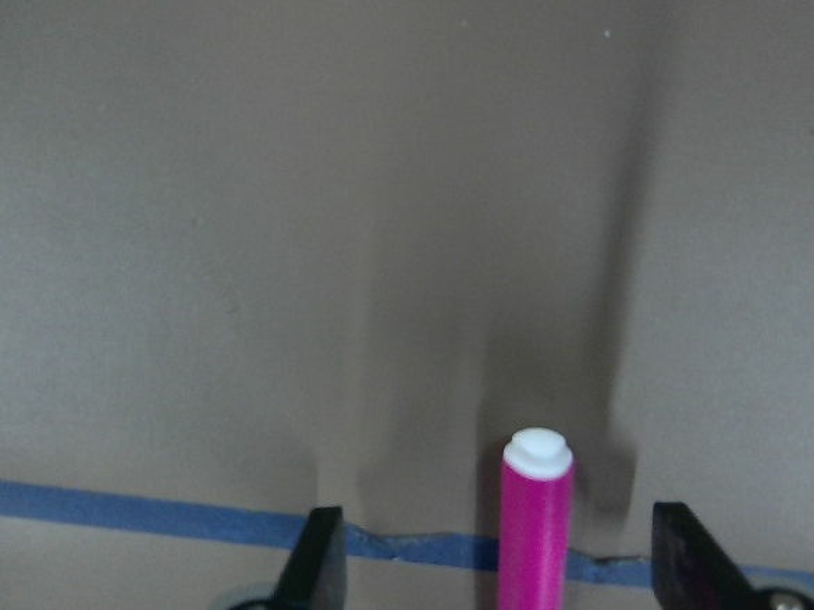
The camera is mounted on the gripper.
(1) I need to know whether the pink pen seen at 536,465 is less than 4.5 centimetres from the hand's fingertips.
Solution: Yep.
